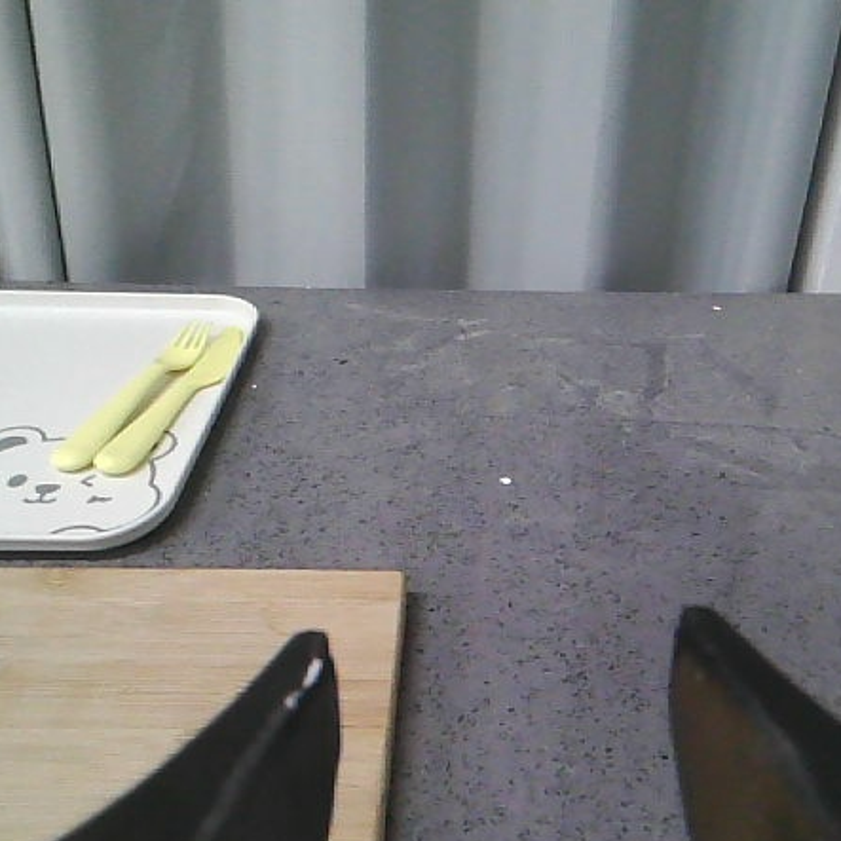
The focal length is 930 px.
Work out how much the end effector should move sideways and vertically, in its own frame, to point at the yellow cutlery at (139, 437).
Left 194 mm / down 106 mm
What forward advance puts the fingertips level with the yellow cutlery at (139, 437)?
367 mm
